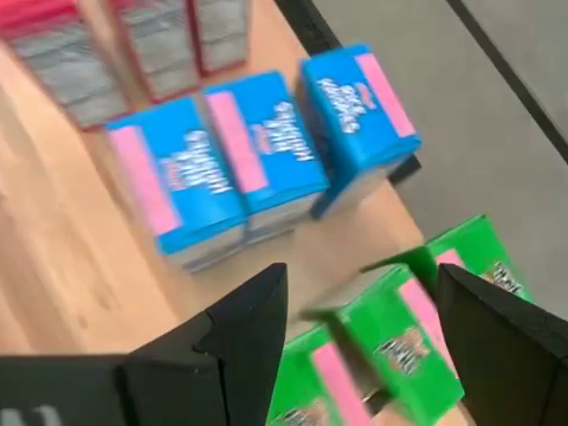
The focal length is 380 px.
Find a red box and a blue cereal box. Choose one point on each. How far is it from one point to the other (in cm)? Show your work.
Red box: at (45, 33), depth ~ 19.9 cm
Blue cereal box: at (163, 146), depth ~ 18.3 cm
Offset across the image ~ 9.3 cm
Depth offset = 19.9 - 18.3 = 1.6 cm
Distance = sqrt(offset across the image**2 + depth offset**2) = sqrt(9.3**2 + 1.6**2) = 9.4 cm
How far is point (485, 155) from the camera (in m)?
1.562
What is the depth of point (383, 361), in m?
0.179
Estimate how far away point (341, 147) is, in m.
0.210
